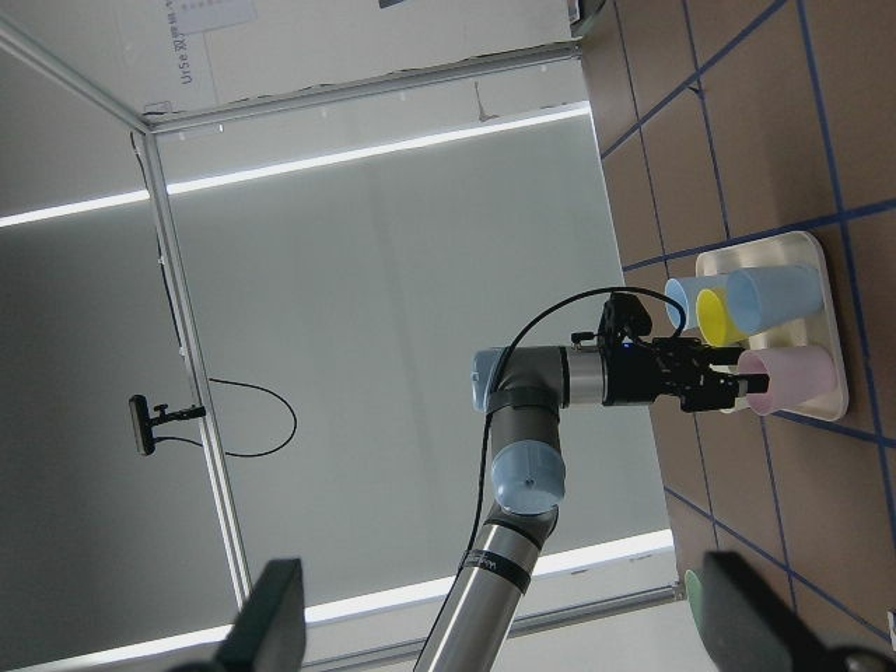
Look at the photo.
**Would the blue cup at (770, 297) go between two walls 4.2 cm apart? True or false?**
False.

**Which is the far one, the yellow cup at (720, 329) or the blue cup at (770, 297)?**
The yellow cup.

